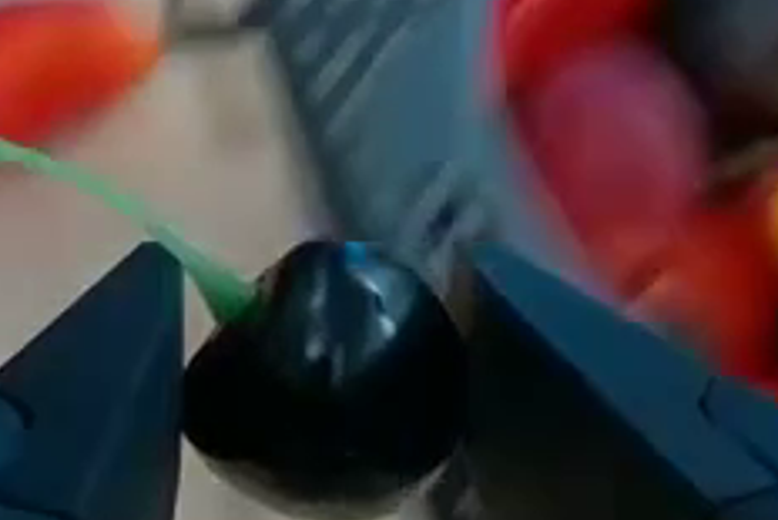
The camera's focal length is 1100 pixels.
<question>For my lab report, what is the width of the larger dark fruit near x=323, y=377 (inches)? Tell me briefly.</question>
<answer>The width of the larger dark fruit near x=323, y=377 is 1.0in.</answer>
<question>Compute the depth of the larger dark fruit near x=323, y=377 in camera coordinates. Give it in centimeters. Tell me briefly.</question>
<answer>The distance from the camera to the larger dark fruit near x=323, y=377 is 9.3cm.</answer>
